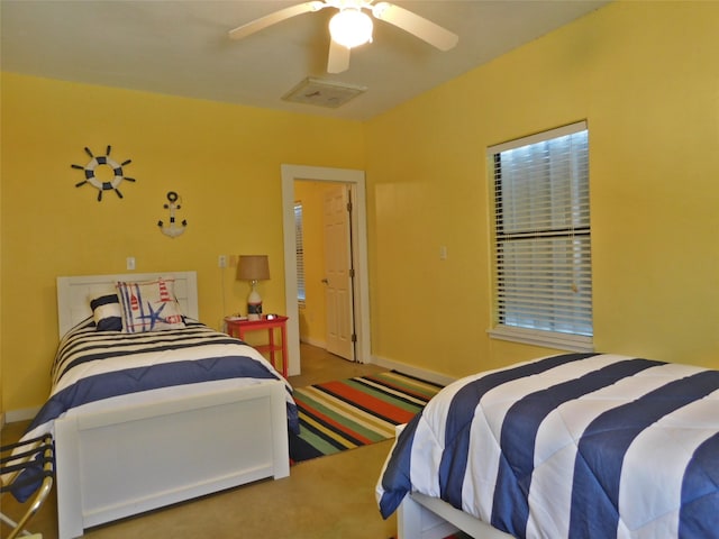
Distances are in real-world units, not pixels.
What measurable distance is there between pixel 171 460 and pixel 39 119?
9.79 feet

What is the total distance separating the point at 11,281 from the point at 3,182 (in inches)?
29.7

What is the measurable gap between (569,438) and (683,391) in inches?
23.4

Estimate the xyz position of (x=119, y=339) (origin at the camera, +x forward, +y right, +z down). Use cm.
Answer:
(303, -155, 45)

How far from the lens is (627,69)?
2.79m

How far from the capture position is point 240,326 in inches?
164

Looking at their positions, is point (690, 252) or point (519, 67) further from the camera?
point (519, 67)

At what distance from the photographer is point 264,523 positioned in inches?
85.4

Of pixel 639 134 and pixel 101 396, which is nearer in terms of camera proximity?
pixel 101 396

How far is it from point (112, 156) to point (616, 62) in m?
3.81

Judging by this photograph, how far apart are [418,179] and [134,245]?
2623mm

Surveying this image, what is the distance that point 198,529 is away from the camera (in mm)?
2152

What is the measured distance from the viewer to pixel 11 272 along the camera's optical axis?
359 centimetres

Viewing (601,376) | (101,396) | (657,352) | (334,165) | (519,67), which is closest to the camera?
(601,376)

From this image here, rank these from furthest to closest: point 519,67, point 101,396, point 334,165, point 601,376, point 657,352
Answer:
point 334,165, point 519,67, point 657,352, point 101,396, point 601,376

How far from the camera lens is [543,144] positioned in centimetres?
335

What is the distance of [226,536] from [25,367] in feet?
8.46

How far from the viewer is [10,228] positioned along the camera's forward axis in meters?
3.59

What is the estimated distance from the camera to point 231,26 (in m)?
2.98

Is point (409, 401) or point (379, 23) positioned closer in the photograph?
point (379, 23)

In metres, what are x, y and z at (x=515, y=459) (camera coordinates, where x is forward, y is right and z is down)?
(1.47, 0.49, 0.60)

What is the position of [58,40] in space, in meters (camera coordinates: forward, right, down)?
(3.10, -1.98, -1.51)

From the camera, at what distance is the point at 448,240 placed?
163 inches
